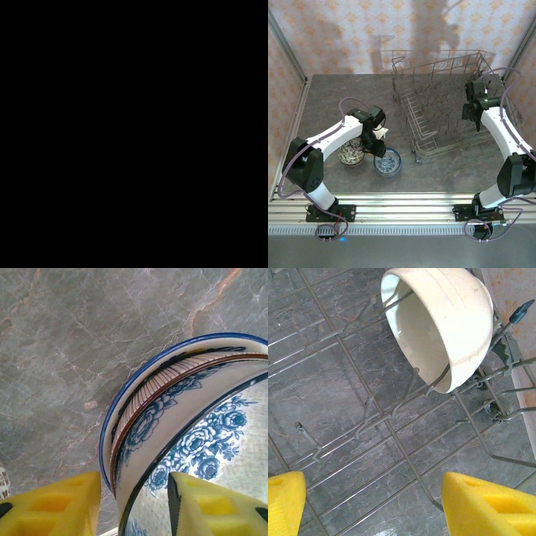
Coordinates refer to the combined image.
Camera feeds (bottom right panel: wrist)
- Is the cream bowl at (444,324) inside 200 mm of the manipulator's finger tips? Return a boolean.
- True
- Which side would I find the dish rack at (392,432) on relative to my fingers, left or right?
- Right
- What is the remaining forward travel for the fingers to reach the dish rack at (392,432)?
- About 13.6 cm
